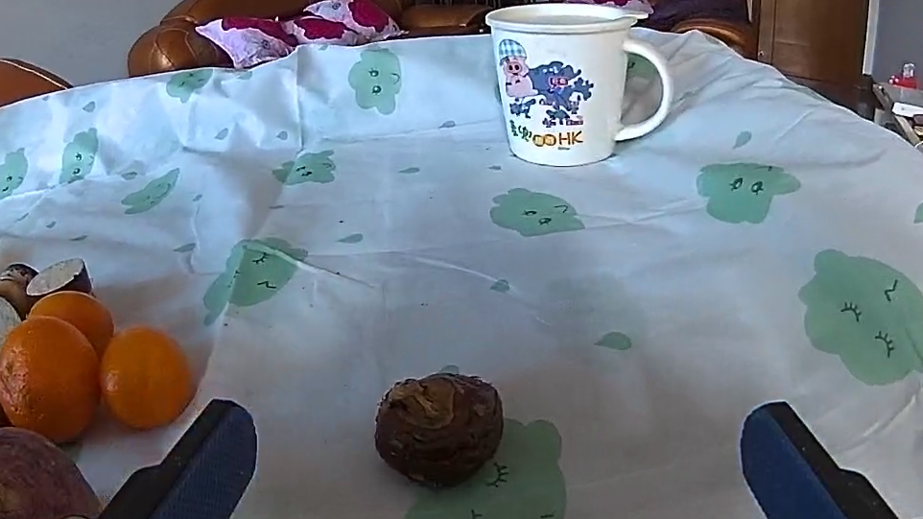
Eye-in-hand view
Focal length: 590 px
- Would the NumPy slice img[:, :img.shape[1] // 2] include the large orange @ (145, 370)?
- yes
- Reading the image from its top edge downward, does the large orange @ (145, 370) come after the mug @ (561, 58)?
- yes
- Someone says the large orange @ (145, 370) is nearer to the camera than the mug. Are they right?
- yes
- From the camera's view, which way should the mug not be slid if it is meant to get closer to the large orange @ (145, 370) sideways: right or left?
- right
